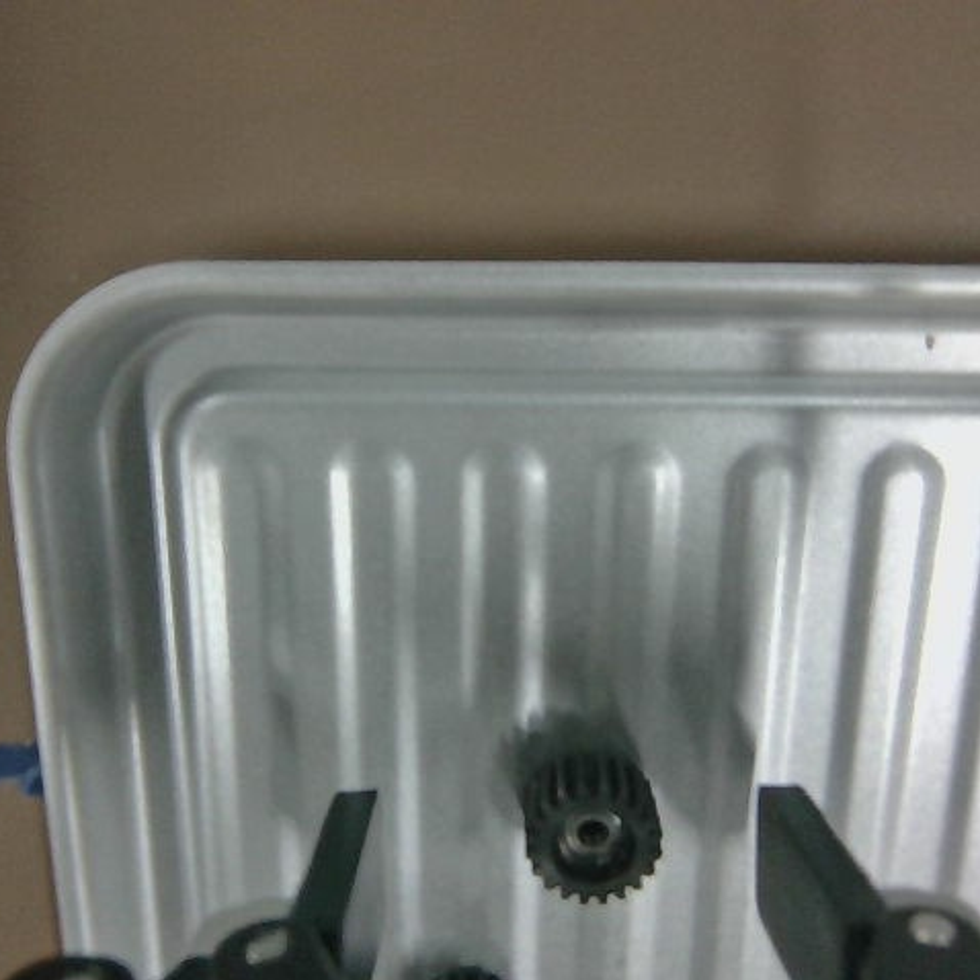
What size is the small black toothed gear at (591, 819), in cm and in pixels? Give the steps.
Physical size ≈ 2.3 cm
Opposite edges: (583, 750), (601, 901)
Apparent size = √((601 − 583)² + (901 − 750)²) = 152 px
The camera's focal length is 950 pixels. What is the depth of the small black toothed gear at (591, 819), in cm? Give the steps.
Depth = focal length × physical size ÷ apparent size = 950 × 2.3 ÷ 152 = 14.4 cm
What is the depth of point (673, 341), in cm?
13.9
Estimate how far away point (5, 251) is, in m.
0.139
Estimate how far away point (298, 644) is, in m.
0.152
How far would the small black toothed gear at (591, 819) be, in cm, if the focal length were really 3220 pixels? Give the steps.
Depth = focal length × physical size ÷ apparent size = 3220 × 2.3 ÷ 152 = 48.7 cm
